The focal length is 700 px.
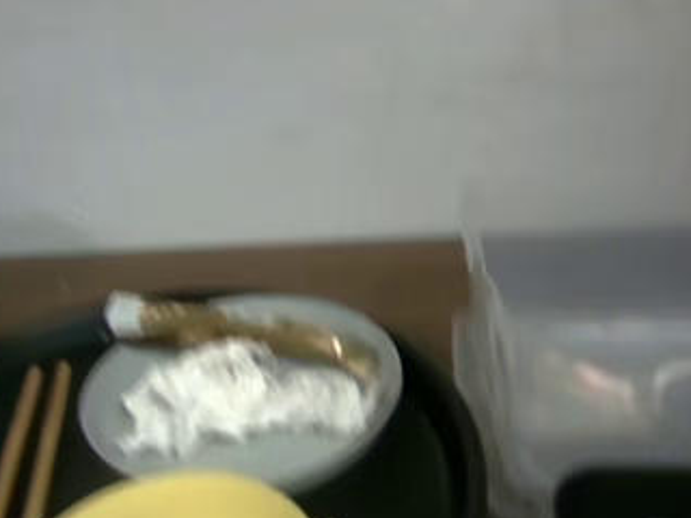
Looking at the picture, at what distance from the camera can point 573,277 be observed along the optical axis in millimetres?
473

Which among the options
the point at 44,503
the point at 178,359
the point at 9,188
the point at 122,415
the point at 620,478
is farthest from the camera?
the point at 9,188

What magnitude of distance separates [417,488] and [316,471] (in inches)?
2.00

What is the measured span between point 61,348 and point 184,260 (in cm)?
16.2

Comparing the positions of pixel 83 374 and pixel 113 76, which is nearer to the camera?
pixel 83 374

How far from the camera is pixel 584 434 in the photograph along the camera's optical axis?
0.305m

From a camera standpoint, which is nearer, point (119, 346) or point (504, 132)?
point (119, 346)

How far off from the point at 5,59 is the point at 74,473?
38.7 centimetres

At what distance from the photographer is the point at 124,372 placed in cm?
43.2

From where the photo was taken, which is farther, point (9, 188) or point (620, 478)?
point (9, 188)

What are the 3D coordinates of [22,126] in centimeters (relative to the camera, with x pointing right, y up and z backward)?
(-28.7, 11.8, -60.7)

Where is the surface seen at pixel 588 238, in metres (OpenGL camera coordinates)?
(0.154, 0.012, -0.462)

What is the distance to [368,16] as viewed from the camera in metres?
0.561

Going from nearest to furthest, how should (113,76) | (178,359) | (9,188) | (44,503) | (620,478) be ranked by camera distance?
(620,478), (44,503), (178,359), (113,76), (9,188)

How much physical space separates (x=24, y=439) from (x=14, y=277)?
25.5 cm

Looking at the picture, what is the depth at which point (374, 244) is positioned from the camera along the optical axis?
2.037 ft

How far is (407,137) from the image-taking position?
1.971ft

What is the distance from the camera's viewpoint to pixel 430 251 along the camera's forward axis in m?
0.600

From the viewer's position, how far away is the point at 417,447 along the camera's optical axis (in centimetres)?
37.0

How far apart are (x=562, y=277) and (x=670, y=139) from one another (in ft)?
0.652

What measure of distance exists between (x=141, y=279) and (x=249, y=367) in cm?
21.8

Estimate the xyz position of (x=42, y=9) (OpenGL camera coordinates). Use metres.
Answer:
(-0.250, 0.205, -0.567)

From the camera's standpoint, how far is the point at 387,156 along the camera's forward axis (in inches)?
23.97
